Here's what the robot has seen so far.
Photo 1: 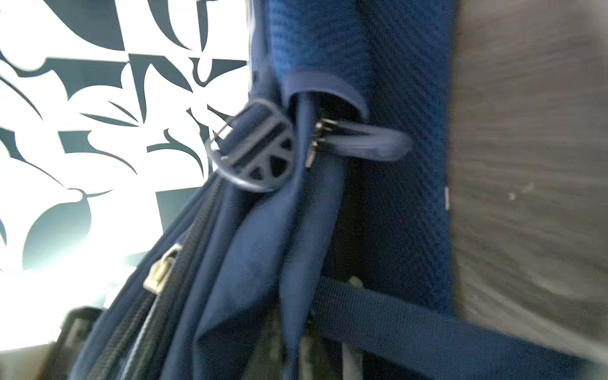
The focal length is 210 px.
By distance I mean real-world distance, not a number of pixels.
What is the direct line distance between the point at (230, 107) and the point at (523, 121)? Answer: 64.0 cm
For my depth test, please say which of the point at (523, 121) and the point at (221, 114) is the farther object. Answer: the point at (221, 114)
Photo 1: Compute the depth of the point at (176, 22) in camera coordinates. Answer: 53.0 cm
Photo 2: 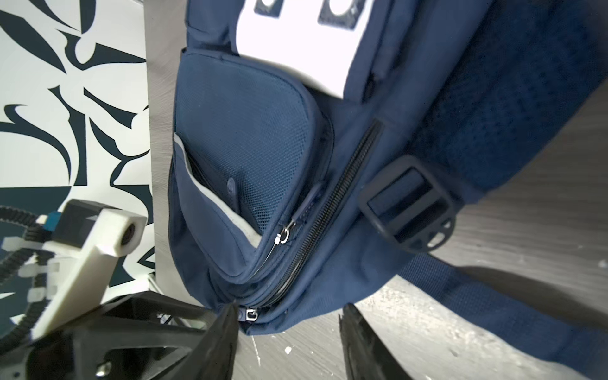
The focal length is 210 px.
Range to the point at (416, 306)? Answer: 15.2 cm
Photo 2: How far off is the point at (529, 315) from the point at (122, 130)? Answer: 78.3 cm
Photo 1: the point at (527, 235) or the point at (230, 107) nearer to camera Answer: the point at (527, 235)
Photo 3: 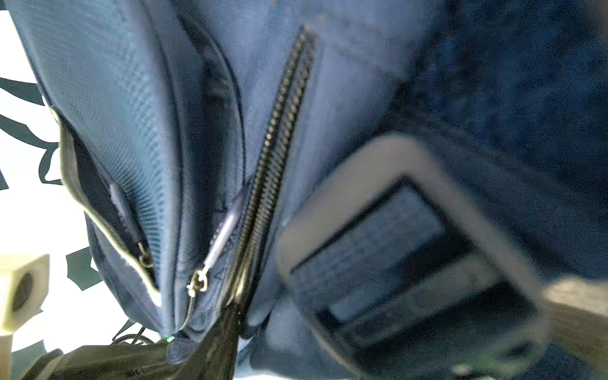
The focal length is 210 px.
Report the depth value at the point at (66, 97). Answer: 11.4 cm
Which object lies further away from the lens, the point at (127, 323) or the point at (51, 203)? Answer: the point at (127, 323)
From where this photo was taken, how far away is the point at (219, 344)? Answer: 6.9 cm
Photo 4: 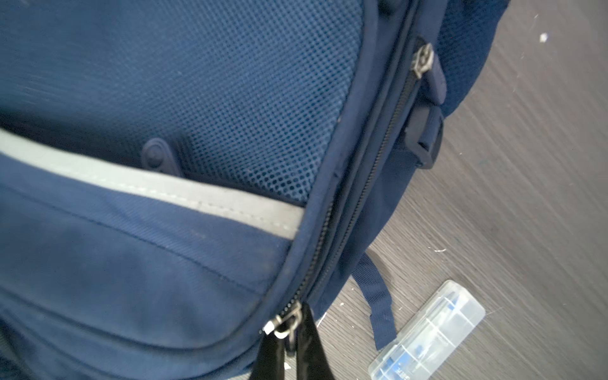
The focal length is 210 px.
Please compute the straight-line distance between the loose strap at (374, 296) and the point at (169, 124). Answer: 21.9 cm
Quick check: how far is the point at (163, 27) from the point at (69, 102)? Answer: 5.2 cm
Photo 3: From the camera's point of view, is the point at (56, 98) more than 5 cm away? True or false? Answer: true
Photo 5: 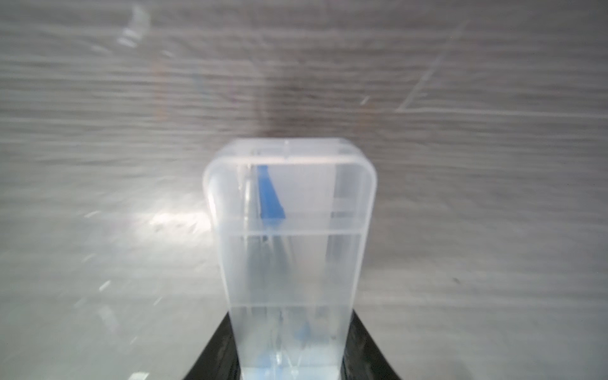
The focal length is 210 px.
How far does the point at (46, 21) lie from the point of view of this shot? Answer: 6.9 cm
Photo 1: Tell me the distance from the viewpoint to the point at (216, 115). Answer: 61.3 cm
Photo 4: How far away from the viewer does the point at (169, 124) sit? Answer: 8.0 cm
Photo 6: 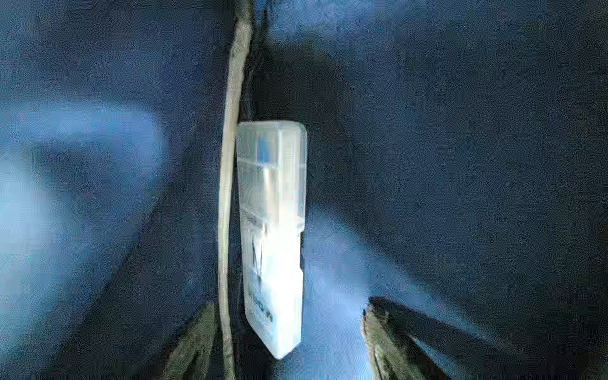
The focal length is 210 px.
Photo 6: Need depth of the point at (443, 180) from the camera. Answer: 7.4 cm
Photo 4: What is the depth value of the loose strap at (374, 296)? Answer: 21.1 cm
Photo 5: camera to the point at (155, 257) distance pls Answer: 10.8 cm
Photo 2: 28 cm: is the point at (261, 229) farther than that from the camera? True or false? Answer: false
